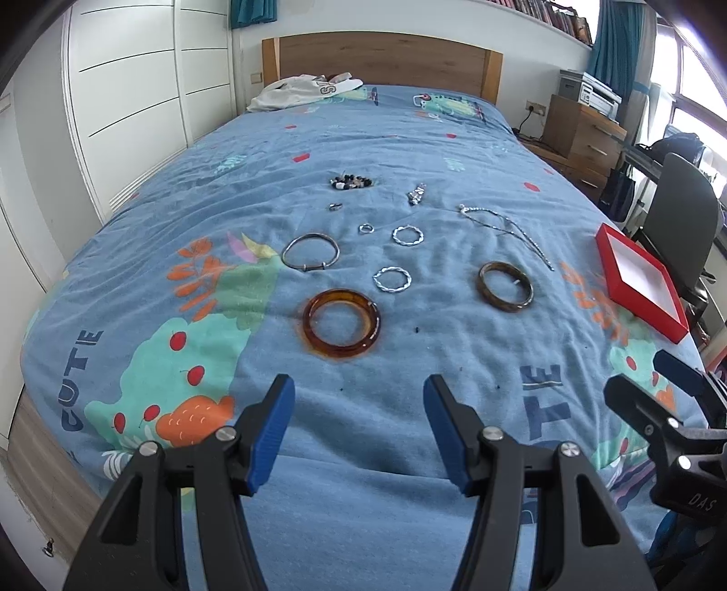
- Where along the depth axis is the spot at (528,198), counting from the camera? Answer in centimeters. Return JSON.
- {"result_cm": 47.9}
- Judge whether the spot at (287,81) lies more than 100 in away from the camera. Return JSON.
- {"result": false}
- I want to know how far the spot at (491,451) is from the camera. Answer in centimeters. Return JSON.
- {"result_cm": 6.7}
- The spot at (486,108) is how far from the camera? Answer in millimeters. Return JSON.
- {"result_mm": 1136}
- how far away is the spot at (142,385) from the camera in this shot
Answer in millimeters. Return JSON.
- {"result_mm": 214}
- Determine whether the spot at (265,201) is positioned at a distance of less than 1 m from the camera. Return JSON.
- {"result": true}
